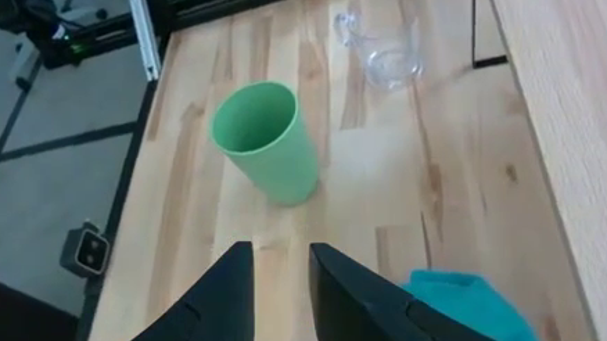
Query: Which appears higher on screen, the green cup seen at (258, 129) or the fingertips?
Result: In the 2D image, the green cup seen at (258, 129) appears higher than the fingertips.
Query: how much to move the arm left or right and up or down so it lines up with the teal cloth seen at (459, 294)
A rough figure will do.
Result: The end effector points straight at the teal cloth seen at (459, 294) after shifting 15 centimetres right and 14 centimetres down.
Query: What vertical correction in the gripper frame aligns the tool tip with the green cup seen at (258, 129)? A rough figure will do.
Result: The TCP, moving up or down in the gripper frame to center on the green cup seen at (258, 129), needs to go 6 centimetres down.
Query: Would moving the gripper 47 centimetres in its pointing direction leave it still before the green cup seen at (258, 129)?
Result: Nope.
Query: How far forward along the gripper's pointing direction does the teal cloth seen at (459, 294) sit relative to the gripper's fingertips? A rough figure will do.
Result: The fingertips would draw level with the teal cloth seen at (459, 294) after a forward move of 19 centimetres.
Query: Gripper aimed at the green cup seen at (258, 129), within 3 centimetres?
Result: Nope.
